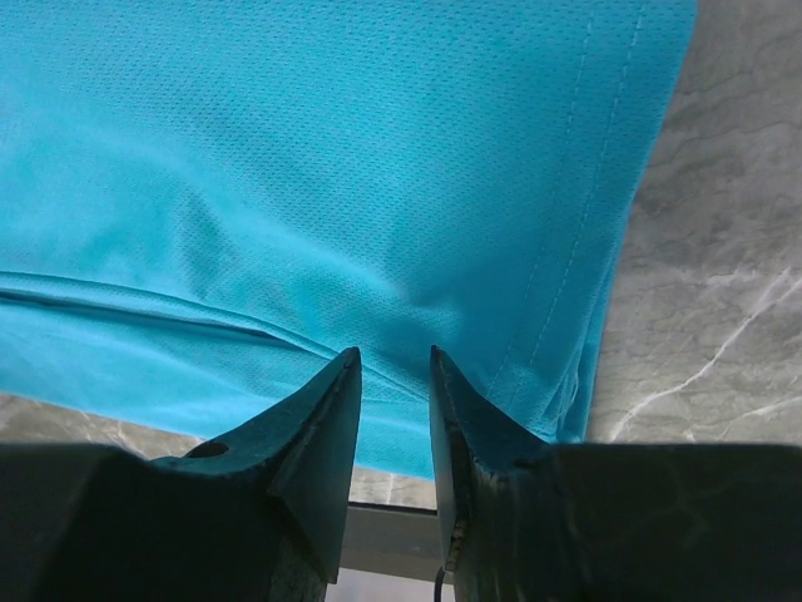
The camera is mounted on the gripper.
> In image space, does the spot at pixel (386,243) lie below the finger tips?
no
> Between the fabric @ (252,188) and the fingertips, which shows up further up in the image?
the fabric @ (252,188)
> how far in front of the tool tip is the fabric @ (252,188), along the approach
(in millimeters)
about 36mm
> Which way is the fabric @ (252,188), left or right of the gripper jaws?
left
